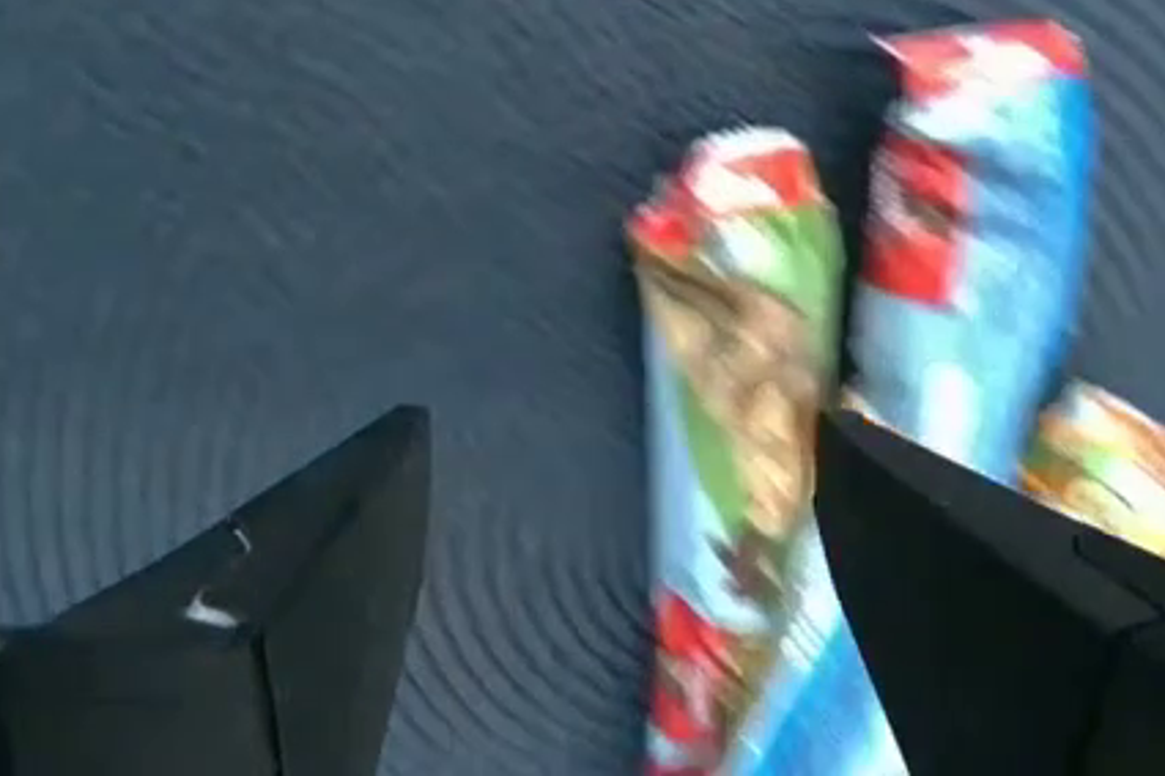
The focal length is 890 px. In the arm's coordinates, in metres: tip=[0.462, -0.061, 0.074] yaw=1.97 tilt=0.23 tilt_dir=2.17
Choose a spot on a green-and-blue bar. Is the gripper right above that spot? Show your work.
Green-and-blue bar: at (738, 420)
Where the gripper would land: (533, 311)
Gap right in the picture ~ 0.029 m
Gap up in the picture ~ -0.013 m
Picture right, in the arm's axes = (cos(yaw), sin(yaw)) = (cos(1.97), sin(1.97)) = (-0.389, 0.921)
Picture up, in the arm's axes = (-sin(yaw), cos(yaw)) = (-0.921, -0.389)
Move = gap right * picture right + gap up * picture up = 0.029 * (-0.389, 0.921) + (-0.013) * (-0.921, -0.389) = (0.001, 0.032) m
New position = tip + move = (0.462, -0.061) + (0.001, 0.032) = (0.463, -0.029) m
Length of the move = sqrt(0.001**2 + 0.032**2) = 0.032 m
Lined up (within 0.02 m)? 0.032 >= 0.02, so no
